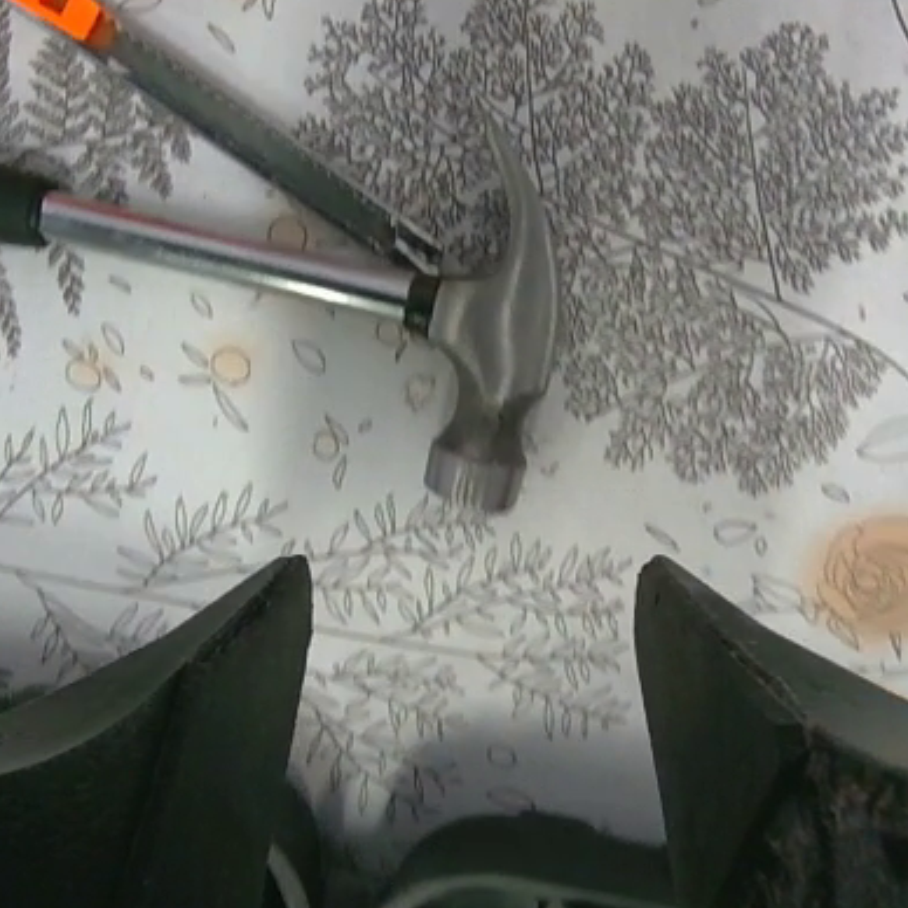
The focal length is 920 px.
Tell me which way, left or right, the TCP should go for the hammer located at (277, 263).
Left, judging by the image.
Is the hammer located at (277, 263) still farther away than 3.1 cm along the line the tool tip is pointing?
yes
